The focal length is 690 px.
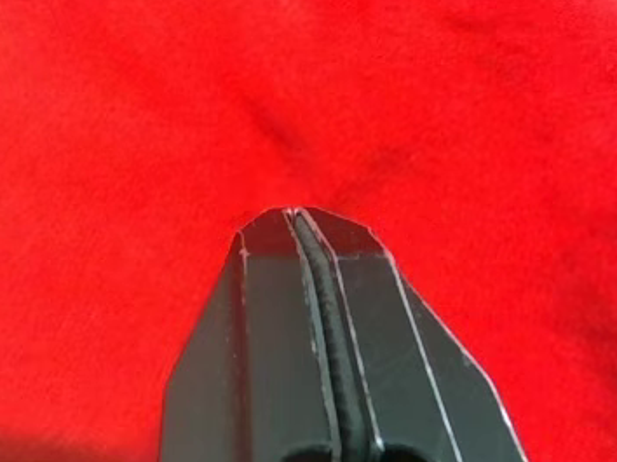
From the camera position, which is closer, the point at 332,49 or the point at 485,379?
the point at 485,379

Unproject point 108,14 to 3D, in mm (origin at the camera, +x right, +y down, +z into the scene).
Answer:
(-33, -36, 109)

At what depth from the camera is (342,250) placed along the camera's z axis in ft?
0.26

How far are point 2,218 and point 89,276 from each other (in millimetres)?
16

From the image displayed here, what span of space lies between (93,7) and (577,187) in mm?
80

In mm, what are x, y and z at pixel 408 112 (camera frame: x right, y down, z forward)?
(15, -18, 108)

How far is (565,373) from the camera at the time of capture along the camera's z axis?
0.314 feet

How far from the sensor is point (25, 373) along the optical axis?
8.9cm

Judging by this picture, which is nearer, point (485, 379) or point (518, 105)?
point (485, 379)

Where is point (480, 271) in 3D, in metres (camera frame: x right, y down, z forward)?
(0.024, 0.005, 0.101)

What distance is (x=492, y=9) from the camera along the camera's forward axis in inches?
4.38

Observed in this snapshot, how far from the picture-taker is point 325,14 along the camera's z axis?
4.43 inches

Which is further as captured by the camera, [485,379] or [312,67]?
[312,67]

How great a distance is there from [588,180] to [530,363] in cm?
2.8

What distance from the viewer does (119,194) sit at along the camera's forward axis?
10.1cm

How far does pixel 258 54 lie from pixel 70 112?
31 millimetres

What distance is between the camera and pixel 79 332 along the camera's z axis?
93 millimetres

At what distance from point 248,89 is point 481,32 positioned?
38 millimetres

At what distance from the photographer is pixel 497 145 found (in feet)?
0.35

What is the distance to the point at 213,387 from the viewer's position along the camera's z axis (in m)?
0.07
